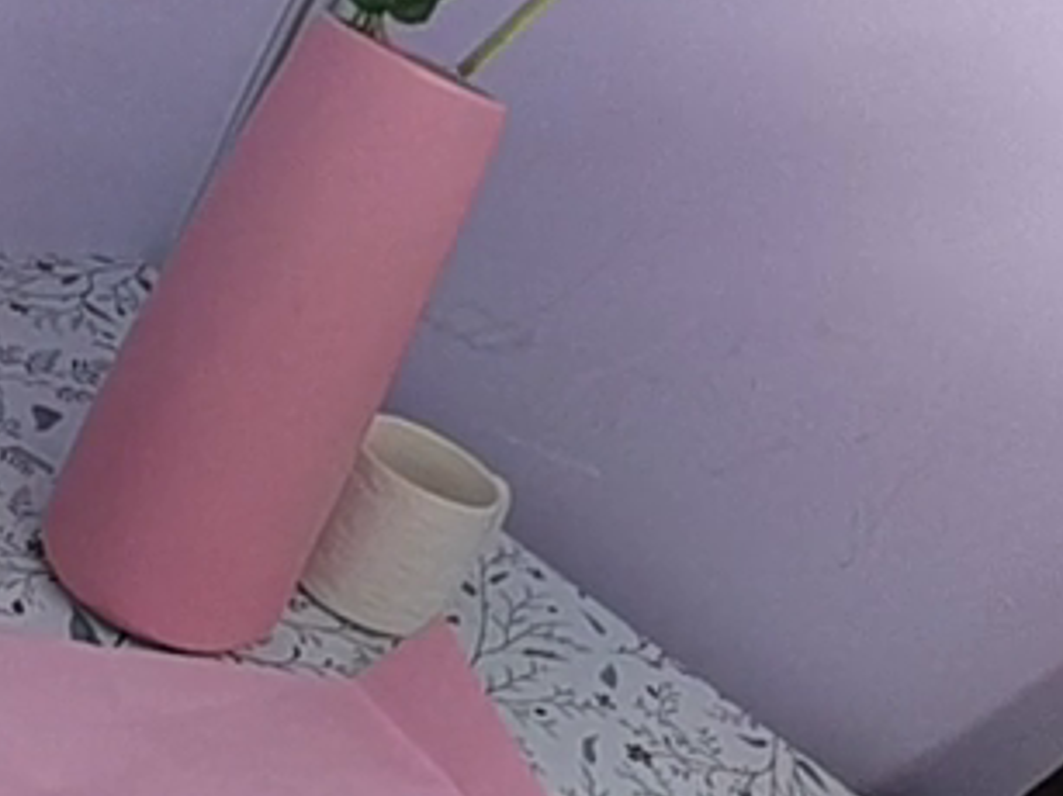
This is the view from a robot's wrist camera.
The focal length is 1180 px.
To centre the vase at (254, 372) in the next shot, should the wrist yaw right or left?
Left
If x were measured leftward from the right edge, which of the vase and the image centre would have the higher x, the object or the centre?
The object
